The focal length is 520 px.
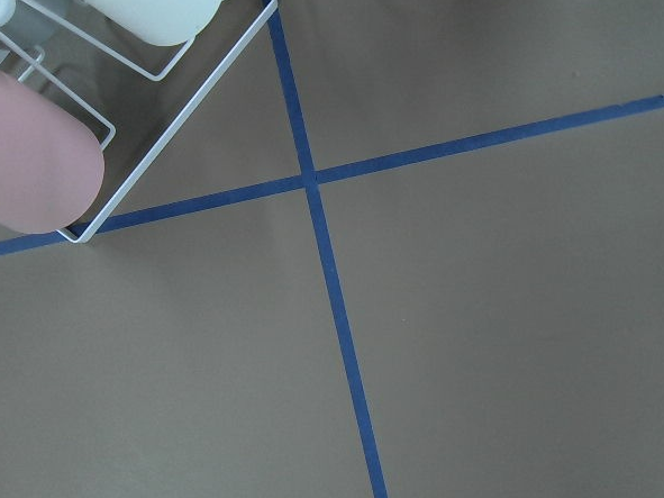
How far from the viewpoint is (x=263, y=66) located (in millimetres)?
380

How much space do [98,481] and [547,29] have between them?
46.8 centimetres

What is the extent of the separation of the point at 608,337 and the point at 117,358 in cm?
36.3

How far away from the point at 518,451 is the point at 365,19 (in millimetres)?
337

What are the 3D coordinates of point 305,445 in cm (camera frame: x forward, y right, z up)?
(38.5, -2.0, -14.6)

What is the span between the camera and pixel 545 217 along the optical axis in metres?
0.385

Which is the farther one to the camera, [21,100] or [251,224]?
[251,224]

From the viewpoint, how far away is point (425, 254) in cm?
38.4

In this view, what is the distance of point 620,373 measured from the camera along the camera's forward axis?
0.387m

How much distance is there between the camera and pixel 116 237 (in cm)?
38.1

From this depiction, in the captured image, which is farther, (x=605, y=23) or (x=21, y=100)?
(x=605, y=23)

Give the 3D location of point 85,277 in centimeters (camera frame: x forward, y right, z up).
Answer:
(38.1, -18.0, -2.1)

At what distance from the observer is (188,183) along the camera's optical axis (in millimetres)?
381

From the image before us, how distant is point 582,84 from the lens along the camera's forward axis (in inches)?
15.09

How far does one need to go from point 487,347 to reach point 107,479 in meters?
0.298

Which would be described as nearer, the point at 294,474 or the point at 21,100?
the point at 21,100

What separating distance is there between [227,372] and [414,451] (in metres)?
0.150

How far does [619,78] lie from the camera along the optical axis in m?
0.384

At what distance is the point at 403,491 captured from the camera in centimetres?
38.7

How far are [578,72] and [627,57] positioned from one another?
38mm

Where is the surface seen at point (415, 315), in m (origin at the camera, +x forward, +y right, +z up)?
(0.385, 0.061, -0.049)
